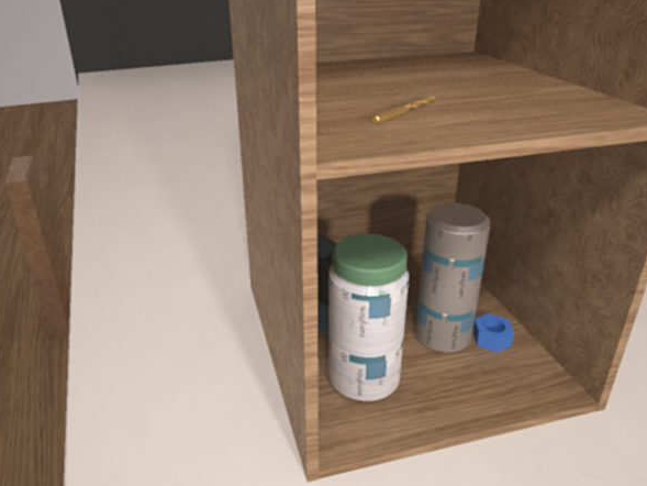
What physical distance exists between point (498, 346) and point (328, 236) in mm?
213

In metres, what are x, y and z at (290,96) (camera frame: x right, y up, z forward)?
(-0.017, 0.077, 0.272)

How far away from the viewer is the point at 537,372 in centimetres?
48.7

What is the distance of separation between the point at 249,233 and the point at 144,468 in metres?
0.236

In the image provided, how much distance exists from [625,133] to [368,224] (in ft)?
1.056

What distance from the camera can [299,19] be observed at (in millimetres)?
236

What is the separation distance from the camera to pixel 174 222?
2.453 ft

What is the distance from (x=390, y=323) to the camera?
1.354 feet

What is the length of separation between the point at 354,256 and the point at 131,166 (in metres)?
0.661

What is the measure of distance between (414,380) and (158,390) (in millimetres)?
227

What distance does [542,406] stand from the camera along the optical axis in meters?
0.453

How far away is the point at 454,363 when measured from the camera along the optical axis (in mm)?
495

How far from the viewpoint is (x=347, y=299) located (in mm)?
402

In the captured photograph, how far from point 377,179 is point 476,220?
0.163 meters

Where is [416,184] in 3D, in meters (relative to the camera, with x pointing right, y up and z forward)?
(0.106, 0.068, 0.606)

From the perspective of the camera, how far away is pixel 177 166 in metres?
0.931

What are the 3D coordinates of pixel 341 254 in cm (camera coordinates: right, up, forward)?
(1.3, -0.8, 40.5)

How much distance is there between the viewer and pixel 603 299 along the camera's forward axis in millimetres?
430
